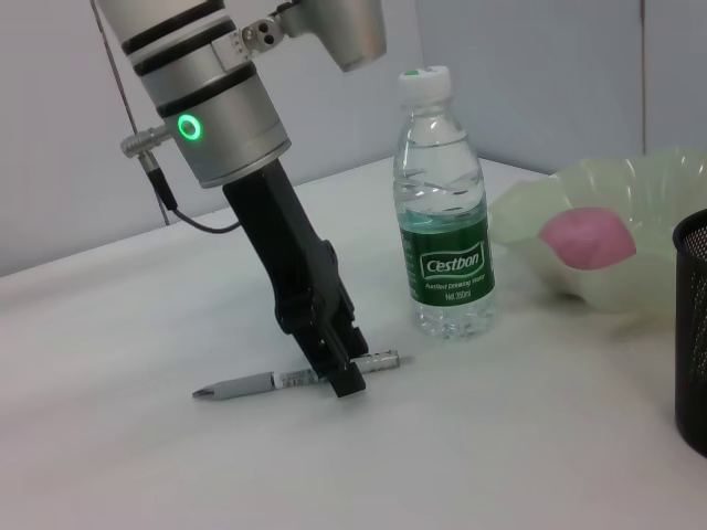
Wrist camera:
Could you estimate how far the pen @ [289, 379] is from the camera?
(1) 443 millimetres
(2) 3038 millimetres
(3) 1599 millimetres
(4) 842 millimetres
(1)
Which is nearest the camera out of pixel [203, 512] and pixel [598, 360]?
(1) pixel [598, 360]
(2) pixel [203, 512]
(2)
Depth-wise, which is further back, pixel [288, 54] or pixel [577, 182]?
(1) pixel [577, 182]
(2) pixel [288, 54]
(2)
